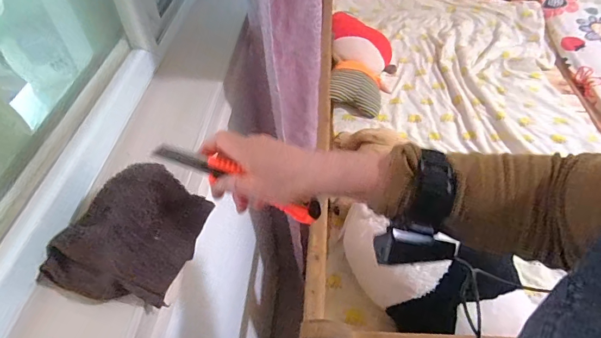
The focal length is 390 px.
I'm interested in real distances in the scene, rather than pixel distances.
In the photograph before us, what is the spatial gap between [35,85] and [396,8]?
1.639 metres

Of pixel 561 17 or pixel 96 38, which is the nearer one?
pixel 96 38

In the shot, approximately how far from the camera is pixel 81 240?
15.02 inches

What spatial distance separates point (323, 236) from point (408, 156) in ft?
1.557

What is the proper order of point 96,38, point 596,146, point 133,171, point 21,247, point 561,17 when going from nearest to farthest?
point 133,171, point 21,247, point 96,38, point 596,146, point 561,17

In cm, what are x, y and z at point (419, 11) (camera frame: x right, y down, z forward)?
(55.5, -73.3, 181.7)

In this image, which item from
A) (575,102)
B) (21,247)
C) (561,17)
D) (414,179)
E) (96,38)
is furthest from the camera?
(561,17)

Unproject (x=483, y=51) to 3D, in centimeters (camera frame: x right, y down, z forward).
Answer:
(74.6, -47.9, 158.7)

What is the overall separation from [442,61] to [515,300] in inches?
43.40

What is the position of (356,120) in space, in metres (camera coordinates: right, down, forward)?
(0.195, -0.167, 1.355)

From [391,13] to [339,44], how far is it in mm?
536

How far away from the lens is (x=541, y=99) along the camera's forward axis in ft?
4.533

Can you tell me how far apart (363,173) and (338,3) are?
1.726 metres

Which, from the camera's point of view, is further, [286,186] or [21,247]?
[21,247]

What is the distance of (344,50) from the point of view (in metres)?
1.441

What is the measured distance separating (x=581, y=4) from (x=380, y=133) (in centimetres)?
124.9

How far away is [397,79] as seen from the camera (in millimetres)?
1492

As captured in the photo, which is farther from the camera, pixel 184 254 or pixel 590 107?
pixel 590 107

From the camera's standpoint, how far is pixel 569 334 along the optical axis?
20.6 cm

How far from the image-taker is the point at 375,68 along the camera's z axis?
4.897 ft

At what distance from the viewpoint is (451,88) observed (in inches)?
56.04

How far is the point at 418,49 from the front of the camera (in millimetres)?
1615

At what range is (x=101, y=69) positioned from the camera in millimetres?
547
